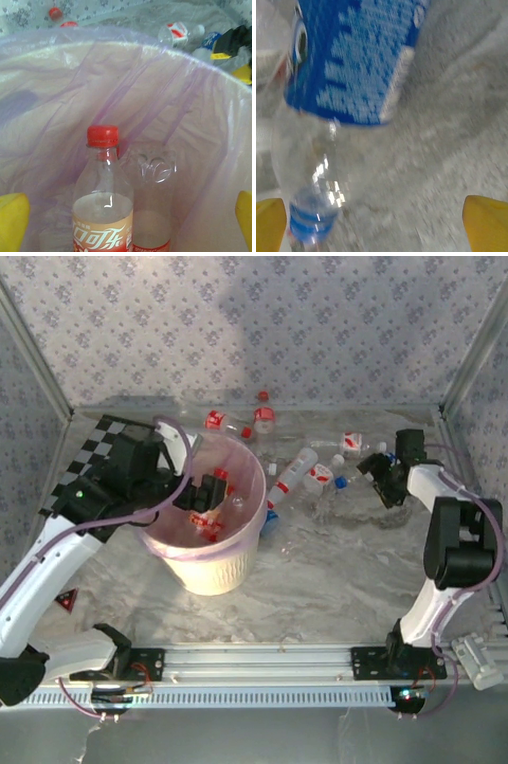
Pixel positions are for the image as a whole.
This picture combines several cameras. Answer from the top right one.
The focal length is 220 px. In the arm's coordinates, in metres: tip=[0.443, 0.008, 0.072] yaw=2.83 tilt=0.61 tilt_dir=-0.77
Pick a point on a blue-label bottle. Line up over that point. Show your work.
Blue-label bottle: at (354, 50)
Spot straight below the gripper: (418, 167)
Gap right in the picture ≈ -0.003 m
Gap up in the picture ≈ 0.063 m
Picture right, in the arm's axes = (cos(yaw), sin(yaw)) = (cos(2.83), sin(2.83)) = (-0.952, 0.307)
Picture up, in the arm's axes = (-sin(yaw), cos(yaw)) = (-0.307, -0.952)
Move = gap right · picture right + gap up · picture up = -0.003 · (-0.952, 0.307) + 0.063 · (-0.307, -0.952) = (-0.016, -0.061) m
New position = tip + move = (0.443, 0.008) + (-0.016, -0.061) = (0.427, -0.053) m
Length of the move = √((-0.016)² + (-0.061)²) = 0.063 m
Lined up before the move (within 0.02 m)? 0.063 ≥ 0.02, so no
